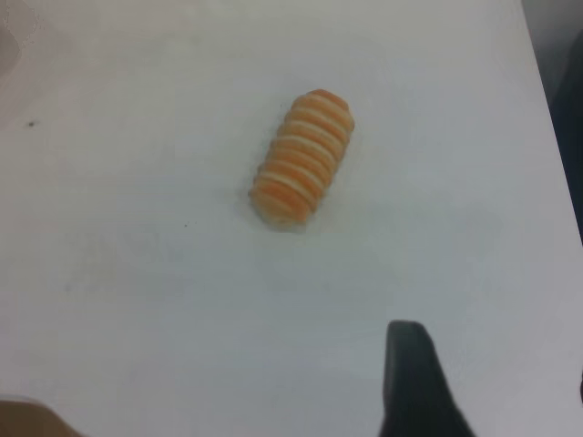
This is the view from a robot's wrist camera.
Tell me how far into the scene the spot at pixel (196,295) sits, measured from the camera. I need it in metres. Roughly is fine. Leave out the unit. 0.44
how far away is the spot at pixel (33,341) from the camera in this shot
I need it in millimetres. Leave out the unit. 411
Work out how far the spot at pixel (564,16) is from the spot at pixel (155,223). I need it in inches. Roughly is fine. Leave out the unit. 24
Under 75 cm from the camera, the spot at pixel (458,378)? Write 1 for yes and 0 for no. 1
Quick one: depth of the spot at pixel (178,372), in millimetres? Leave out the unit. 411
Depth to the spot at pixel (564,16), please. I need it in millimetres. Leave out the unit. 723
